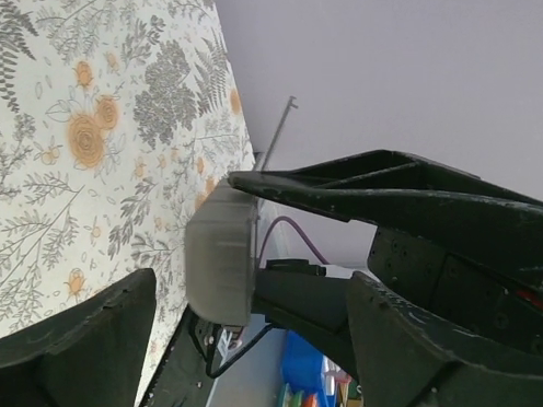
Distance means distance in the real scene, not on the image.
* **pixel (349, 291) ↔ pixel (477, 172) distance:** 70 cm.
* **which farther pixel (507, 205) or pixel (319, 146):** Pixel (319, 146).
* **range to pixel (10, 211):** 28 cm.
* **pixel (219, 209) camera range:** 15 cm.
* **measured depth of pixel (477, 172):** 75 cm.
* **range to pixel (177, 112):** 51 cm.
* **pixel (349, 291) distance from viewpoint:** 14 cm.
